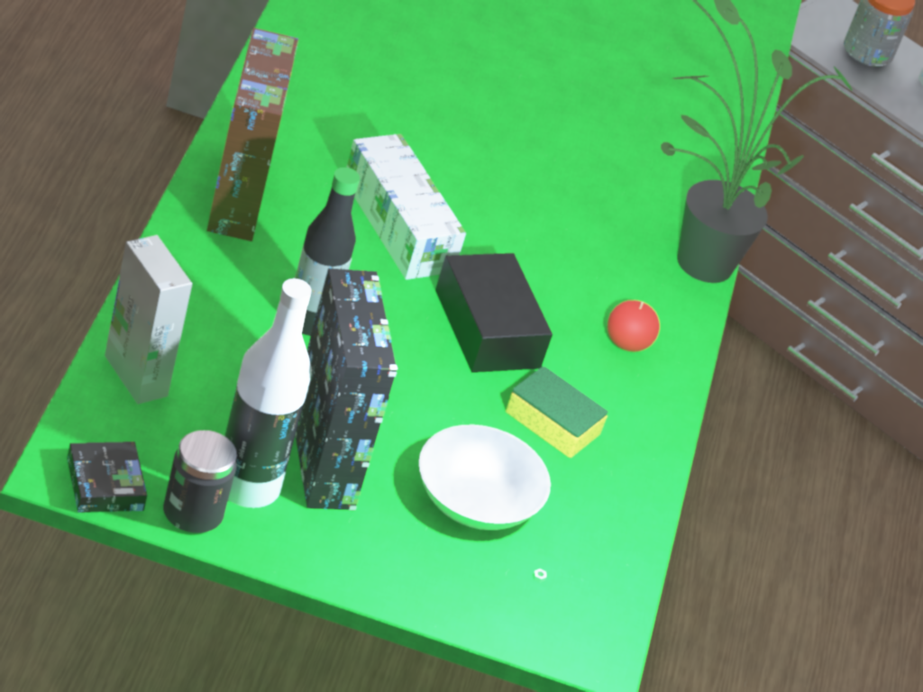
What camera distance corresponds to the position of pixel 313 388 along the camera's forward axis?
286.3 centimetres

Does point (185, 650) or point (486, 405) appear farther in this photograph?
point (185, 650)

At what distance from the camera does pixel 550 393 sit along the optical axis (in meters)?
3.038

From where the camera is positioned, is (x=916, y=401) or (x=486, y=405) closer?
(x=486, y=405)

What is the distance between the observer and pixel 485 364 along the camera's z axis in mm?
3087

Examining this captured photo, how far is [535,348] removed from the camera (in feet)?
10.155

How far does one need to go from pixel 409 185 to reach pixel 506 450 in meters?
0.436

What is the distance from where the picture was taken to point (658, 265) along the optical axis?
333.1 centimetres

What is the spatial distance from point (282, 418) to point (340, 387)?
0.244 ft

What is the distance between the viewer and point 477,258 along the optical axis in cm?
315.8

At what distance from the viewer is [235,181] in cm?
311.3

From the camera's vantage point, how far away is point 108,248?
4204mm

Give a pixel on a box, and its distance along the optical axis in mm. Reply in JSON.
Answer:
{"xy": [106, 477], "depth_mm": 2790}

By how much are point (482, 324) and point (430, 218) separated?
0.188 meters

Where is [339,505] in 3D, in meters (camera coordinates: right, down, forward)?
(-0.139, 0.182, 2.866)

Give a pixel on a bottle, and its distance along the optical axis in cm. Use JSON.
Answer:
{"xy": [269, 402], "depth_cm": 273.2}

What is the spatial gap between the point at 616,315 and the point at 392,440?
36.4 cm

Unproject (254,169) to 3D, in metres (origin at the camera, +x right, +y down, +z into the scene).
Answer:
(-0.254, -0.216, 3.099)
